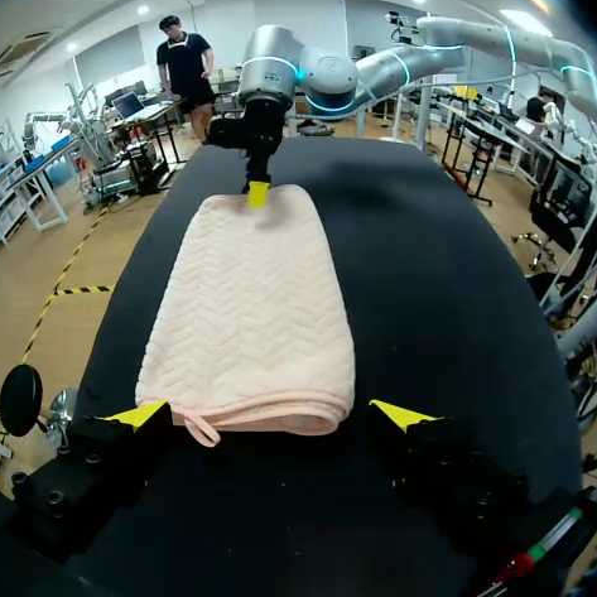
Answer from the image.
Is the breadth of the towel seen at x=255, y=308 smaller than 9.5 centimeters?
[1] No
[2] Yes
1
